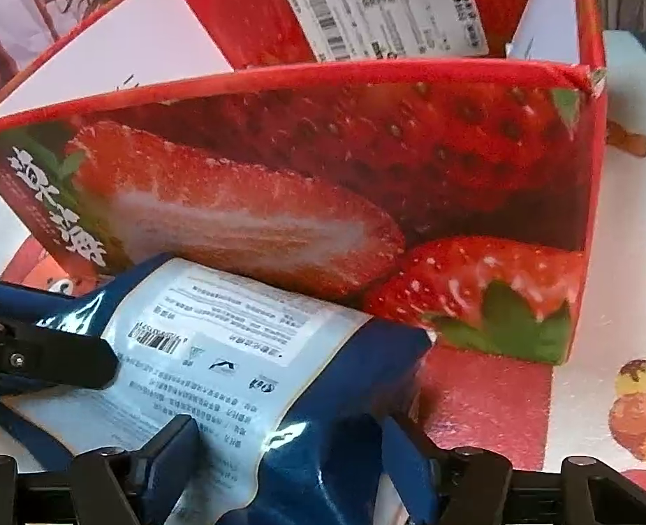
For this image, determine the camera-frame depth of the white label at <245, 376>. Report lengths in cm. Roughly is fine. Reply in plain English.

Its depth is about 14 cm.

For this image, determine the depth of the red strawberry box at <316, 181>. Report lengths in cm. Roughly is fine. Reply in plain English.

Its depth is about 16 cm.

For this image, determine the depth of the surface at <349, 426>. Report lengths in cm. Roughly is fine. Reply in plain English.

Its depth is about 13 cm.

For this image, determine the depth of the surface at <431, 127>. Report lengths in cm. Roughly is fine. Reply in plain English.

Its depth is about 13 cm.

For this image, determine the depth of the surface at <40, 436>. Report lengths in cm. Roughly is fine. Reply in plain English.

Its depth is about 15 cm.

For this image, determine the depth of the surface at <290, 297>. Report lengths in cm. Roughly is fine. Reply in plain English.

Its depth is about 18 cm.

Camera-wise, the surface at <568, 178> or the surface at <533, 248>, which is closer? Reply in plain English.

The nearer one is the surface at <568, 178>.

